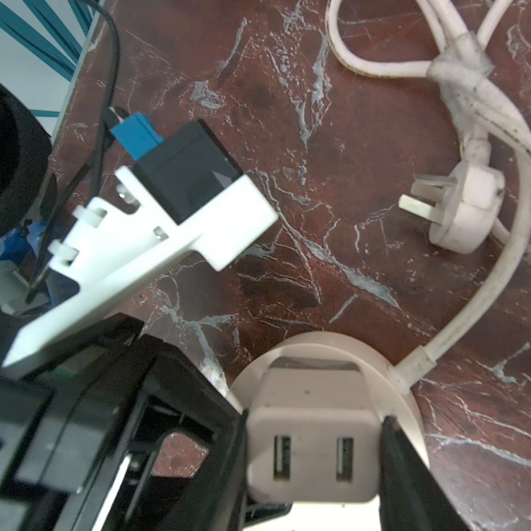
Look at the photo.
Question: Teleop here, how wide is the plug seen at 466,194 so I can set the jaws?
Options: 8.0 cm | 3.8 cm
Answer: 3.8 cm

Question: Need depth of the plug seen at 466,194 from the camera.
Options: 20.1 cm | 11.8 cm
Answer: 11.8 cm

